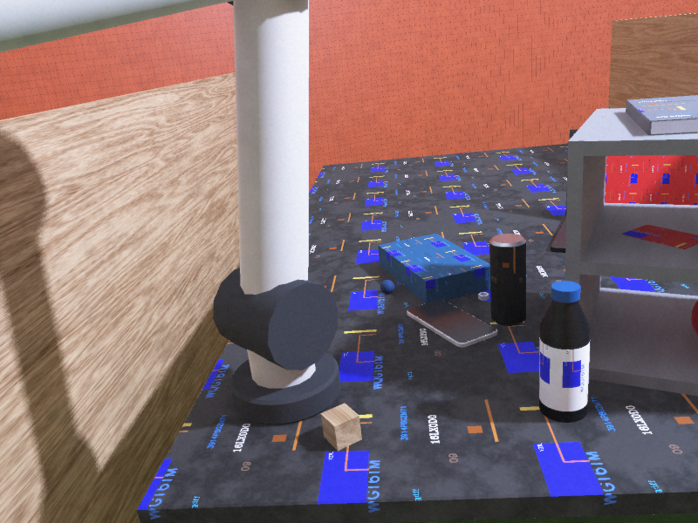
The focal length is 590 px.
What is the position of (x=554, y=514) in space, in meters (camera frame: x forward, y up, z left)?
(0.583, -0.249, -0.202)

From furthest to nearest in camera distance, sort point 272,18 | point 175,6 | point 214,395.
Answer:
point 214,395 > point 272,18 > point 175,6

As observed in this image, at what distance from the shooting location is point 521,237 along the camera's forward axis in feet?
2.889

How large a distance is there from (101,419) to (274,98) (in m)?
0.706

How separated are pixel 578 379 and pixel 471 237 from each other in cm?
68.5

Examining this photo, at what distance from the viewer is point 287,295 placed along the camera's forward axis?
0.683m

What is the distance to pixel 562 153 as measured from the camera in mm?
2050

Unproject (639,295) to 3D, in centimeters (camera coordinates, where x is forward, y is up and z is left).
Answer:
(92.2, -5.4, -45.1)

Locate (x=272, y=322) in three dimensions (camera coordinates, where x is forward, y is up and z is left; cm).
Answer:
(67.5, -6.9, 8.7)

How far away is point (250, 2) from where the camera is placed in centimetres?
63.1

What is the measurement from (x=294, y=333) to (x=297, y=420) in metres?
0.112

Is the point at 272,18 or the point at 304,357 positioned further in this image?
the point at 304,357

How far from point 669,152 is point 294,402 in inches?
19.74

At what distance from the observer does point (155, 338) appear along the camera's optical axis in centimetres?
129.6

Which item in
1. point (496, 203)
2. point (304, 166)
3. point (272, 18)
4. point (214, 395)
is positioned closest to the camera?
point (272, 18)

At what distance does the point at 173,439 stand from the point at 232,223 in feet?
2.597

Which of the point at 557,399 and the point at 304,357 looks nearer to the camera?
the point at 557,399

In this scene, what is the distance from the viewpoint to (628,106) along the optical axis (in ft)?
2.614

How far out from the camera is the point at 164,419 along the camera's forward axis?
4.298ft

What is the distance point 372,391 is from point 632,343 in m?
0.353

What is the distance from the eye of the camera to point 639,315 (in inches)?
33.98

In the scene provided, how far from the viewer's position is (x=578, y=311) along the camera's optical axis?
641 millimetres
